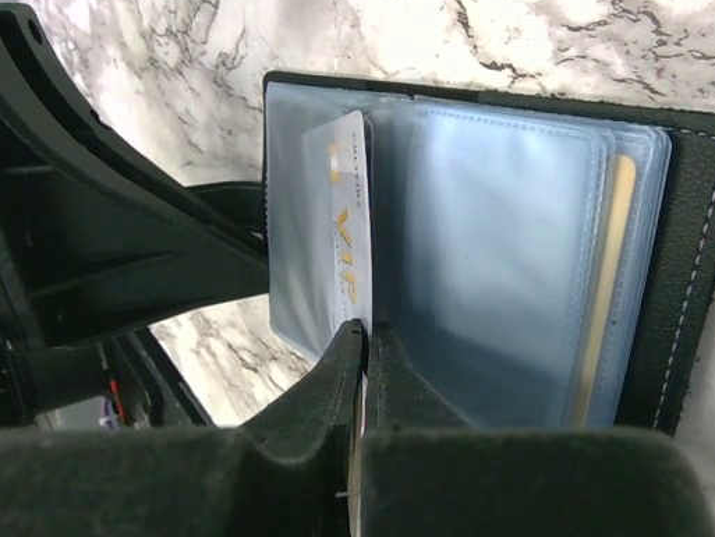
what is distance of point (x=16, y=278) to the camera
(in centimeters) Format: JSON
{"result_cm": 16.7}
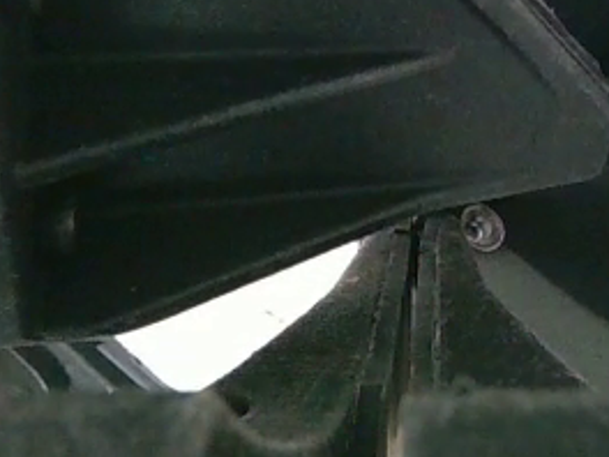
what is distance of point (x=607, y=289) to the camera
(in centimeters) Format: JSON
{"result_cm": 13.8}
